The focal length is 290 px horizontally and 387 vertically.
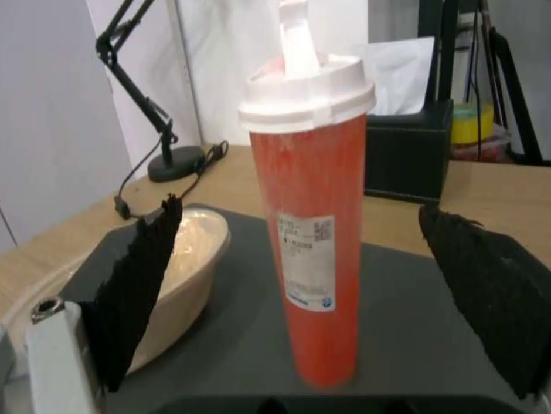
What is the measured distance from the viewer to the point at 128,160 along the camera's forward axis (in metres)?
1.11

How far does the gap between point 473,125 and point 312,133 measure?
712 mm

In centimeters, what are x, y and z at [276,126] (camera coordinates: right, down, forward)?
(0.0, -3.3, 15.4)

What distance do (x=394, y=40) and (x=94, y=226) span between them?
0.73 metres

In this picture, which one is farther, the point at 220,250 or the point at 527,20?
the point at 527,20

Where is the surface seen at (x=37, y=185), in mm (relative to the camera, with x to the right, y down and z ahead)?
(-744, -51, 882)

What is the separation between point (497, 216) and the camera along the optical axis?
375mm

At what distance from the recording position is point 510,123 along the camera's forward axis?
2.01 meters

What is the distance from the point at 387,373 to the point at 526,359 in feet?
0.59

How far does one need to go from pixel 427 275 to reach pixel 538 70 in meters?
2.57

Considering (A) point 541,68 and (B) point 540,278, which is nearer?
(B) point 540,278

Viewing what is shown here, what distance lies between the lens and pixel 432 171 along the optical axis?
0.41 m

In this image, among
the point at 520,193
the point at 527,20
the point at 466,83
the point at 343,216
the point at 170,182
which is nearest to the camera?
the point at 343,216

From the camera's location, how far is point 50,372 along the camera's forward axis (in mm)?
57

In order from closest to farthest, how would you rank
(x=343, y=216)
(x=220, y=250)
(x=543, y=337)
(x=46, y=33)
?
(x=543, y=337) → (x=343, y=216) → (x=220, y=250) → (x=46, y=33)

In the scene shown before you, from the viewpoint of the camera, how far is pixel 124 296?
8.1cm

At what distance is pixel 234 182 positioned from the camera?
611mm

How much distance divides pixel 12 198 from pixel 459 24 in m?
2.11

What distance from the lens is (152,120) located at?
2.330 ft

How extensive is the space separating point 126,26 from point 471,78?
147.3 centimetres

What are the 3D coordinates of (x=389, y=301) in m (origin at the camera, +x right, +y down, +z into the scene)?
(0.119, 0.074, 0.295)

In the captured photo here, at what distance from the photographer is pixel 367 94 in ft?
0.52
